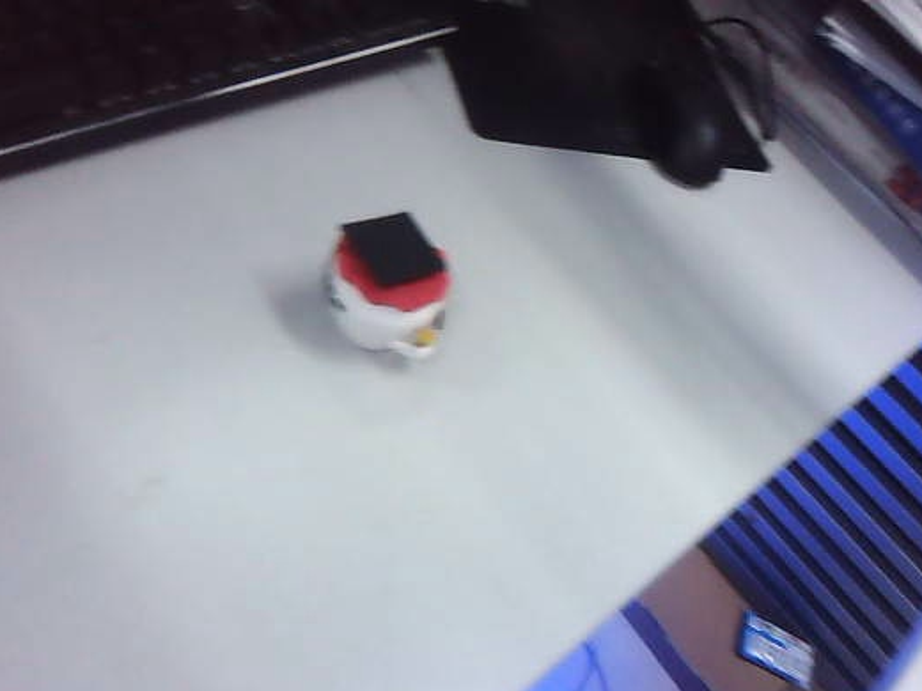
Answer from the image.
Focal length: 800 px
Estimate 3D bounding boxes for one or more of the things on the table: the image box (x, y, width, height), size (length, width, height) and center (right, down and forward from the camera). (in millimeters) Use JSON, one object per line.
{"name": "red and white figurine", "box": [324, 213, 126, 147], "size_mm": [53, 41, 54], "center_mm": [-35, -17, 368]}

